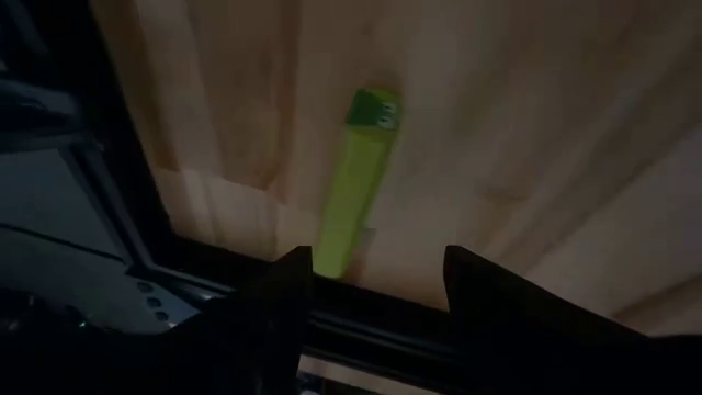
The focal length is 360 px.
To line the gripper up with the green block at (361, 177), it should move 0.008 meters to the left and 0.026 meters up.
